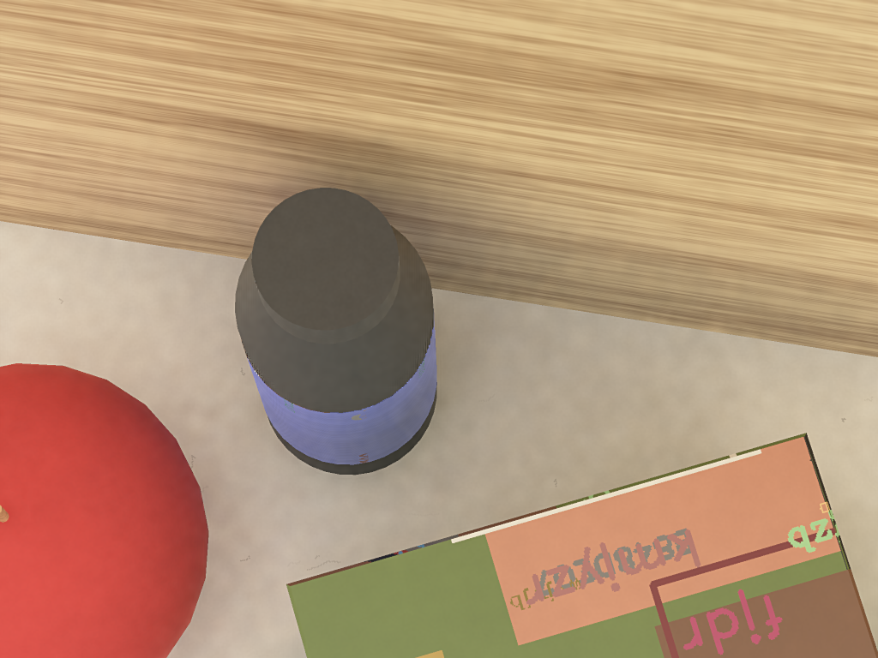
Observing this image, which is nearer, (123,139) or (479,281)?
(123,139)

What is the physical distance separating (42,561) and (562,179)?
14.2cm

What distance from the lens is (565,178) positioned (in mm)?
632

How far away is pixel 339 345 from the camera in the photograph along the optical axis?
62.8 centimetres

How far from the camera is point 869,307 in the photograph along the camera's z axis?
69.7cm

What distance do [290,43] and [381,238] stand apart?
0.191 ft

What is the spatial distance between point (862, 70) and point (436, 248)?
193 millimetres

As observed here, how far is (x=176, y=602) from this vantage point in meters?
0.680

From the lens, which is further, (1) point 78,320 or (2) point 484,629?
(1) point 78,320

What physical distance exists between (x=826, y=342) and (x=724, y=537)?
0.099 meters

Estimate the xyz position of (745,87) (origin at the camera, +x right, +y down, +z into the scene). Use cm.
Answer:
(5.6, -4.4, 55.3)

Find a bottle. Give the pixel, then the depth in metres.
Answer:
(339, 331), 0.613 metres

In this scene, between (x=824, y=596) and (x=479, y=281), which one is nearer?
(x=824, y=596)

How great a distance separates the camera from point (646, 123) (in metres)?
0.585

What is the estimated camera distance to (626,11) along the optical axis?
52.2 centimetres

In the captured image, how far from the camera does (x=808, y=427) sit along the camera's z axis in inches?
29.16

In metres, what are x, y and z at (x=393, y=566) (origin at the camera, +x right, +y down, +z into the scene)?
(-0.010, 0.052, 0.654)

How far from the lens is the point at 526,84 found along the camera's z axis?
572 millimetres
